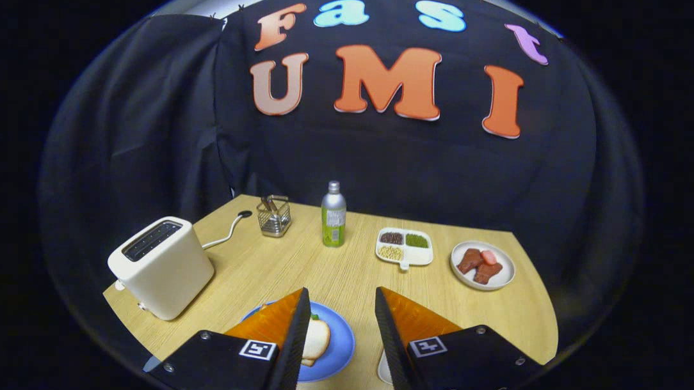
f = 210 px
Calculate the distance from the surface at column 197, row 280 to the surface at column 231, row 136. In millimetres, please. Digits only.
909
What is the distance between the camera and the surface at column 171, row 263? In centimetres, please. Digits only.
26.4
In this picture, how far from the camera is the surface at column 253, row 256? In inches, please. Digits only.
20.0
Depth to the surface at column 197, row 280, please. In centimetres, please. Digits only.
33.2
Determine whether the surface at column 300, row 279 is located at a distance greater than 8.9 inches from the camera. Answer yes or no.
Yes.
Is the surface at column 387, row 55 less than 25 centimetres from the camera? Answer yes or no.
No.
